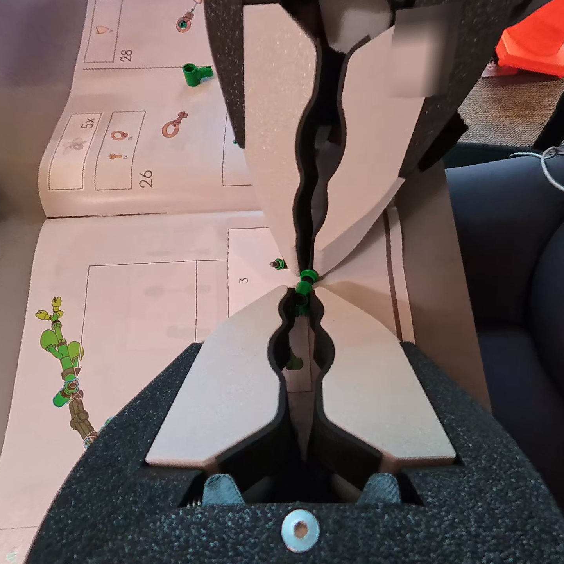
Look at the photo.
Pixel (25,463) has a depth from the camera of 0.128 metres.
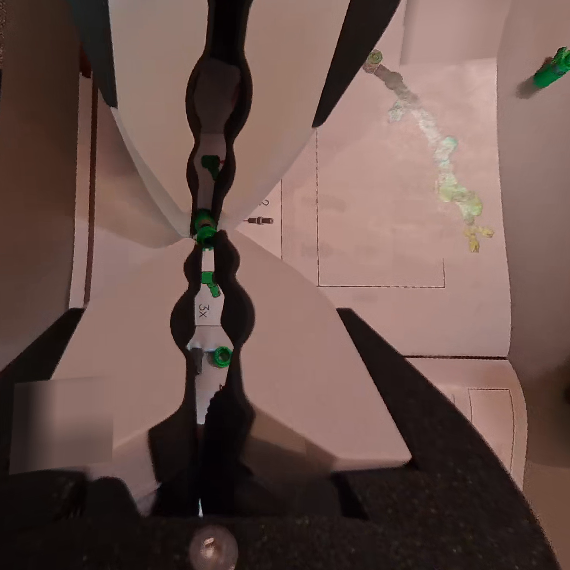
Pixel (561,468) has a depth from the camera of 0.186 metres.
